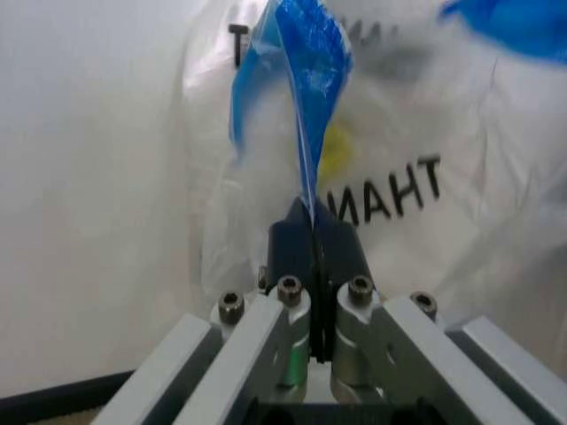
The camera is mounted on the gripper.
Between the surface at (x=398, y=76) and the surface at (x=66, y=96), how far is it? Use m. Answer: 0.351 meters
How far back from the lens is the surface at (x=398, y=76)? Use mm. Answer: 332 millimeters
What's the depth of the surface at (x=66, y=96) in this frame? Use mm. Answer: 276 millimeters
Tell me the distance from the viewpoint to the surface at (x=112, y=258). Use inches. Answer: 14.4 inches
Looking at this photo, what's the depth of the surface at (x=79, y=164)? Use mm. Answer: 306 millimeters
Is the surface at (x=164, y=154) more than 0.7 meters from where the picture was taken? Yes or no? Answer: No
